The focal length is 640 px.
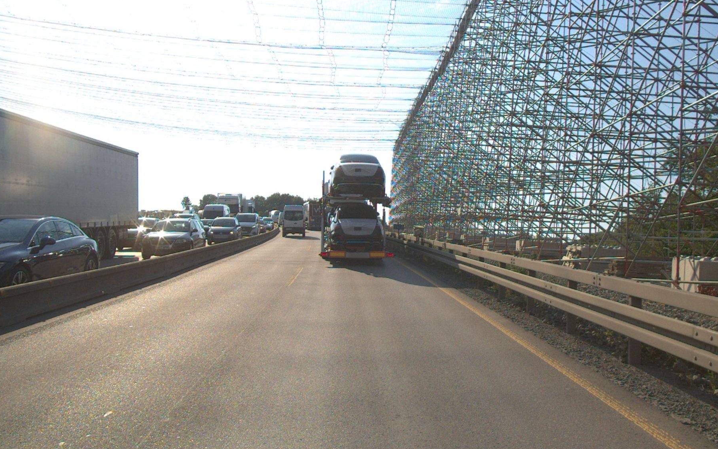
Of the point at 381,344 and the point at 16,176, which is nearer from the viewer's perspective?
the point at 381,344

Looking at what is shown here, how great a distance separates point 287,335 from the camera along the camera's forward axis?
8.48m

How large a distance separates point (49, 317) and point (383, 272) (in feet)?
35.8

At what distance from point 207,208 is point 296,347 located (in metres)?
50.4

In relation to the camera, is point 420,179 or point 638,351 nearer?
point 638,351

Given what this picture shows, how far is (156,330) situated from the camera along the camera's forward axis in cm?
880

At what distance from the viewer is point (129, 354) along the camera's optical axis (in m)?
7.41

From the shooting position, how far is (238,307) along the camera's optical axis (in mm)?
11267

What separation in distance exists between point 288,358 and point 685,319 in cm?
404

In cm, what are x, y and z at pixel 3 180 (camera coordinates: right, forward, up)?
(-868, 1579, 101)

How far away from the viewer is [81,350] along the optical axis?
24.5ft

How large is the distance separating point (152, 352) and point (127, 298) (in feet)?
17.9

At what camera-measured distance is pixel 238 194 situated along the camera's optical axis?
6898 centimetres

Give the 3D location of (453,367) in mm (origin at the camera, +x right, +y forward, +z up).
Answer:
(1007, 6863, -1454)

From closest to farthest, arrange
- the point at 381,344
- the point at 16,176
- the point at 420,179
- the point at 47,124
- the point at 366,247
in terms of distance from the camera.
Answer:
the point at 381,344
the point at 16,176
the point at 47,124
the point at 366,247
the point at 420,179

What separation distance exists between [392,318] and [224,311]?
2.93 m

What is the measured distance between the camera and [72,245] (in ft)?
41.9

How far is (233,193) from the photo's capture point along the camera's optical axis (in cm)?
6893

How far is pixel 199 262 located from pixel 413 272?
724 centimetres

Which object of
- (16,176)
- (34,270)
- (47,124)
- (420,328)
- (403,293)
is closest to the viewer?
(420,328)

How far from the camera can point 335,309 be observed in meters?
11.2

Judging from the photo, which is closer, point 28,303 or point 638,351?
point 638,351

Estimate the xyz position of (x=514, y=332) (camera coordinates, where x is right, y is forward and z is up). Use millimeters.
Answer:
(2178, 9016, -1439)
